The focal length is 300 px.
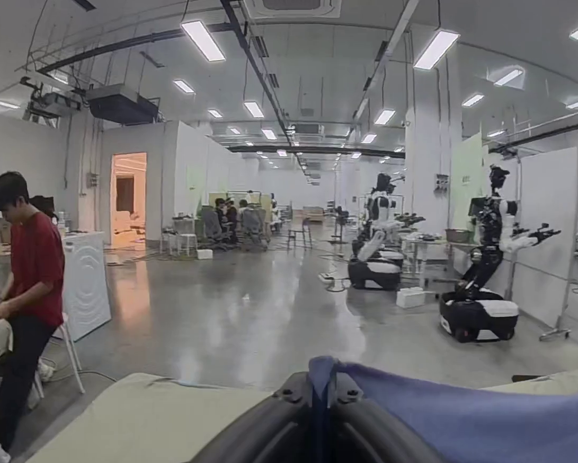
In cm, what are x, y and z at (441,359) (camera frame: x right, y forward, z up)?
(113.0, 193.1, -96.6)

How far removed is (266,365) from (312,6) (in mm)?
3488

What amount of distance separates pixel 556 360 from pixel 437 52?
13.661 feet

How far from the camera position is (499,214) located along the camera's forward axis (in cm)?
208.2

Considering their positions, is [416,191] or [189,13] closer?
[189,13]

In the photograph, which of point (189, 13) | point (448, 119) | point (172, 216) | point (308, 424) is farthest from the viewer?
point (172, 216)

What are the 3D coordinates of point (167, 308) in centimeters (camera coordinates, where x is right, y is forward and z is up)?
(-135.3, 310.6, -82.7)

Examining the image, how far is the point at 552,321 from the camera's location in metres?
2.059

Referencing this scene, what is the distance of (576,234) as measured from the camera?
1.846 m

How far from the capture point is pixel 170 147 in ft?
21.085

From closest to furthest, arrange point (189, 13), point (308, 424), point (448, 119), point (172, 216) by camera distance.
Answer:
point (308, 424)
point (189, 13)
point (448, 119)
point (172, 216)

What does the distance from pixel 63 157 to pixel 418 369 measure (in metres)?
7.830

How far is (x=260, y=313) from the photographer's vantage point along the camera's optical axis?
10.107 feet

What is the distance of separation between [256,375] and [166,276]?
3157mm

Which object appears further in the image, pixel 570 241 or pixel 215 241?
pixel 215 241

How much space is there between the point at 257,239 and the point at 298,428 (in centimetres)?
667.8

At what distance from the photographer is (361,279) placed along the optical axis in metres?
3.913

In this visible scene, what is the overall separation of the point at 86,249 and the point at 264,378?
1.803 m

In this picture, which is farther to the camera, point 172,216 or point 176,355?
point 172,216

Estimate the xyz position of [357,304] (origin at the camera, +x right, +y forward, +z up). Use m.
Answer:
(0.783, 3.347, -0.840)

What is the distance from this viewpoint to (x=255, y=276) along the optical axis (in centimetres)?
467.2

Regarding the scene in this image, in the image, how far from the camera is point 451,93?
5192mm

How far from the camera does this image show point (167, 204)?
6.468 metres
